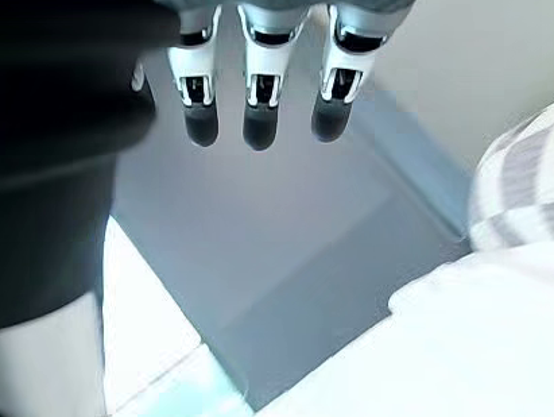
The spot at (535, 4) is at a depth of 26 inches.
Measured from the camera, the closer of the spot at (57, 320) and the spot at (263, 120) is the spot at (57, 320).
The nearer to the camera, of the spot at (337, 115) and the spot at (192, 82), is the spot at (192, 82).
